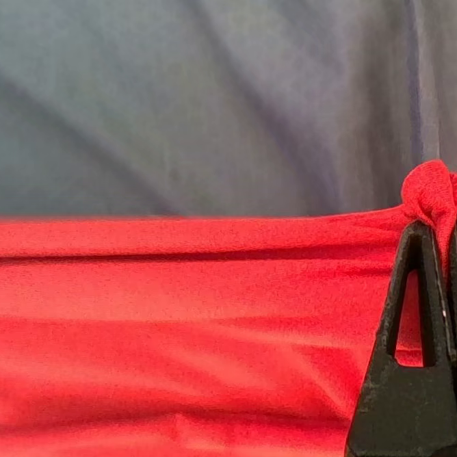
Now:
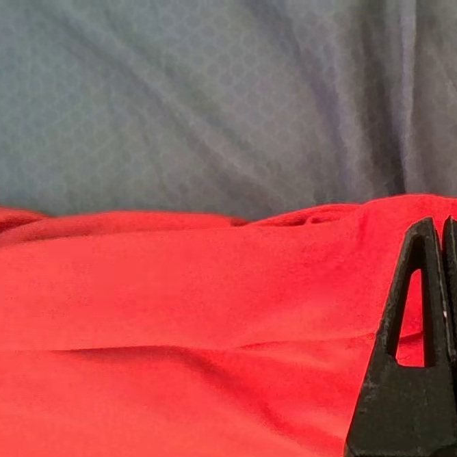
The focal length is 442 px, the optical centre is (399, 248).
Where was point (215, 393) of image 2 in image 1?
out of view
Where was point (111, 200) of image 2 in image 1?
hidden
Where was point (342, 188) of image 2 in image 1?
hidden
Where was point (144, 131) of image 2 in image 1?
hidden
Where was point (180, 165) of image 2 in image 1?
hidden
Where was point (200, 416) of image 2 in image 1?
out of view
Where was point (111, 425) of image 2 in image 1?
out of view
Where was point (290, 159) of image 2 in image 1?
hidden
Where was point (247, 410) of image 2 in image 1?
out of view
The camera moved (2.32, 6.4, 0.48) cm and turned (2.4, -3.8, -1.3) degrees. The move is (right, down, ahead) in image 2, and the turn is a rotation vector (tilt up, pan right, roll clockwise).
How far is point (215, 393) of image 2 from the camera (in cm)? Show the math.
Match in image 1: out of view, so can't triangulate
Depth ≈ 19.3 cm
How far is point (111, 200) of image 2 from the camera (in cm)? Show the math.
Match in image 1: hidden, so can't triangulate
Depth ≈ 22.1 cm
